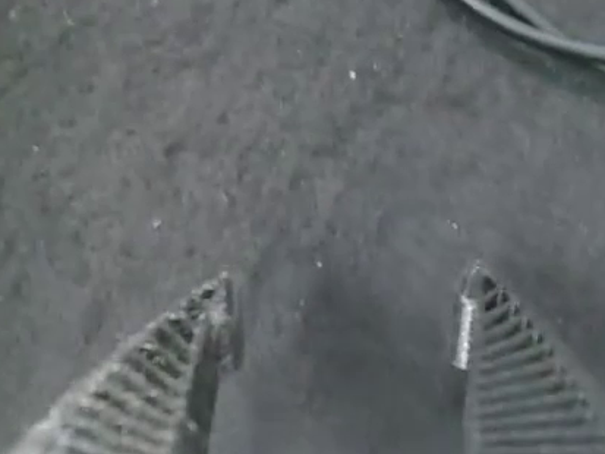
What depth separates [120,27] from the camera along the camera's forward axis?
145 millimetres

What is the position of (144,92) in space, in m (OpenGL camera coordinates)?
(-0.035, 0.029, -0.145)

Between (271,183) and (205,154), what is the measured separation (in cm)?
1.6

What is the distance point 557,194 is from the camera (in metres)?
0.14

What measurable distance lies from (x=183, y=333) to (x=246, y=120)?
2.14 inches

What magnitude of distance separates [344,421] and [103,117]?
8.4 cm

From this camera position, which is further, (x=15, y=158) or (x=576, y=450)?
(x=15, y=158)

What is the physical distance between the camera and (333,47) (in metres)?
0.14

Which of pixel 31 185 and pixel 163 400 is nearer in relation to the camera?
pixel 163 400

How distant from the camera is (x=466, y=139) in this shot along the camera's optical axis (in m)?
0.14

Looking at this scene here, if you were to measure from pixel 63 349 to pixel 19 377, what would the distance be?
0.036 feet

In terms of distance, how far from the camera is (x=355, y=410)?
143 mm

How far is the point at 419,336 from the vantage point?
0.469 ft

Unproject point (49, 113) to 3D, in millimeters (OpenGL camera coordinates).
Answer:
(-56, 25, -145)

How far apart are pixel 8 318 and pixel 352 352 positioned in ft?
0.24

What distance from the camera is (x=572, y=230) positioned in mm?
143

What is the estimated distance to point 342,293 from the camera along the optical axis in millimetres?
143

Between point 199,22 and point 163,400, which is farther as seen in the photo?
point 199,22

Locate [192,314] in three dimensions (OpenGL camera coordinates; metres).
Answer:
(-0.019, -0.015, -0.115)

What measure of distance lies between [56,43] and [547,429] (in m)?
0.12

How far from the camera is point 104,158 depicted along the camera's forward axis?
145 millimetres
